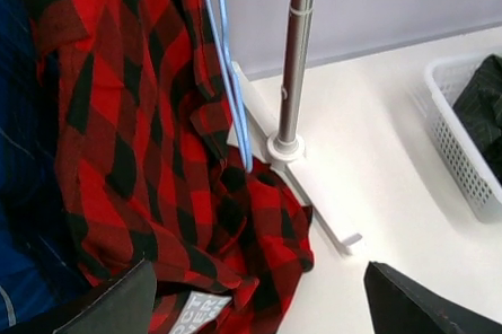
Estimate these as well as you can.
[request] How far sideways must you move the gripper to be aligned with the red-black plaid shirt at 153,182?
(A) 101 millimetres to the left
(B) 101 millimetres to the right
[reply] A
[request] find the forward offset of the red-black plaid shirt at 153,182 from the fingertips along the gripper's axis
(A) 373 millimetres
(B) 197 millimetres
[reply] B
